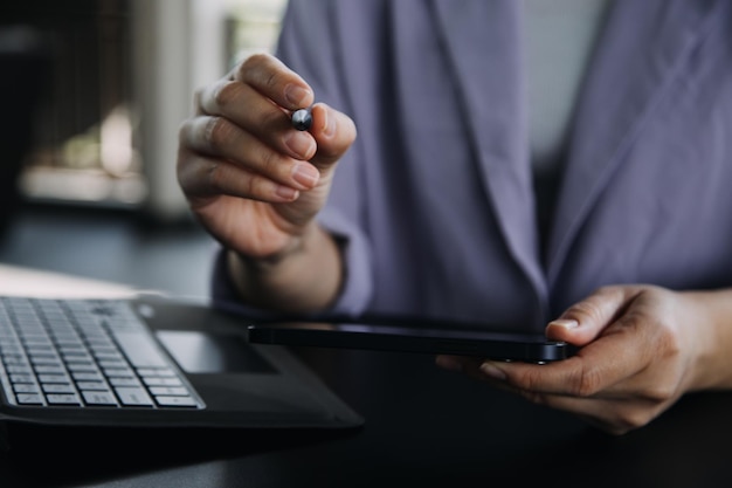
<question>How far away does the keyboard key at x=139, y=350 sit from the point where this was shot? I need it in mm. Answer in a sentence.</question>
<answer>The estimated depth of the keyboard key at x=139, y=350 from the camera is 854mm.</answer>
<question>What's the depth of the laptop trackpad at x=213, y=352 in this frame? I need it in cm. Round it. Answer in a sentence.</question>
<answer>Along the camera's viewing axis, the laptop trackpad at x=213, y=352 is 90cm out.</answer>
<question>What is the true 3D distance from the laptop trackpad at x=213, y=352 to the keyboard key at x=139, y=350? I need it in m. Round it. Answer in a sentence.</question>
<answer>Between the laptop trackpad at x=213, y=352 and the keyboard key at x=139, y=350, the distance is 0.06m.</answer>
